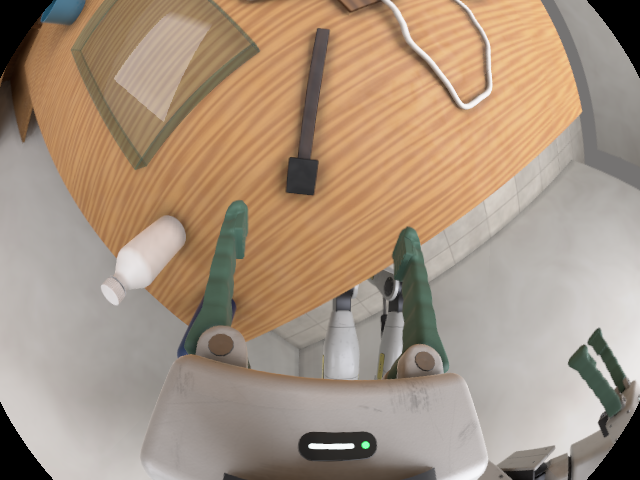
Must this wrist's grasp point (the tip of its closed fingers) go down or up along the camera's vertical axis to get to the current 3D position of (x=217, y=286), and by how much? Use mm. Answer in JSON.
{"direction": "down", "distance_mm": 30}

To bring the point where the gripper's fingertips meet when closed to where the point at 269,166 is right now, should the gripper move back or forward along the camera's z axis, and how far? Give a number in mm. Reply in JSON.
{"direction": "forward", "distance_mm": 116}

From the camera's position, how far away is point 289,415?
0.040 meters

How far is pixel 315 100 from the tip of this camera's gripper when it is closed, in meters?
0.185

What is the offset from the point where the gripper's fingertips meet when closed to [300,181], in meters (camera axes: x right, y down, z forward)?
(-0.030, -0.070, 0.107)

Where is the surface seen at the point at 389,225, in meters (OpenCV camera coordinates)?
(0.115, -0.024, 0.345)

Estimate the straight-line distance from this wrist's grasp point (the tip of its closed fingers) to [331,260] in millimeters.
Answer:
201

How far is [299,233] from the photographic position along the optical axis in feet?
1.131

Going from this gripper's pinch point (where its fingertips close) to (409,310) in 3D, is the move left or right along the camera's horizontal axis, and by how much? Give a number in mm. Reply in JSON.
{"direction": "right", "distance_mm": 47}

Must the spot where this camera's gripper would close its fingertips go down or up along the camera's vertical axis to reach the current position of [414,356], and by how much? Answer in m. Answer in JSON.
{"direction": "down", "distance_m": 0.054}

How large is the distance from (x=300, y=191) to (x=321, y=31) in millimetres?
234

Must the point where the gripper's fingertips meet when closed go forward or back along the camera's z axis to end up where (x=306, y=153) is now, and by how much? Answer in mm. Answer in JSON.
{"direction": "forward", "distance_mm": 99}

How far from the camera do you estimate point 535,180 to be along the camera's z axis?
1007mm

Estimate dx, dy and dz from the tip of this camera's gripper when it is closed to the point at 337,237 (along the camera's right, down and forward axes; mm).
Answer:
(25, 4, 175)

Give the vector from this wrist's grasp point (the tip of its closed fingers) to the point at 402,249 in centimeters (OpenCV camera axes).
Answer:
(5.8, 1.6, -2.5)

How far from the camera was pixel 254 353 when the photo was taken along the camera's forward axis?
120.9 centimetres

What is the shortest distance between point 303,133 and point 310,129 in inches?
0.42

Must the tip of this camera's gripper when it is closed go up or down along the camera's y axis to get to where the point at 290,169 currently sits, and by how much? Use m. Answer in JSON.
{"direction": "up", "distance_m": 0.085}

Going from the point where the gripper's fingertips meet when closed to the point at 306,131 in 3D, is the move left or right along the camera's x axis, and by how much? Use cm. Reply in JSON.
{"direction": "left", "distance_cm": 2.1}
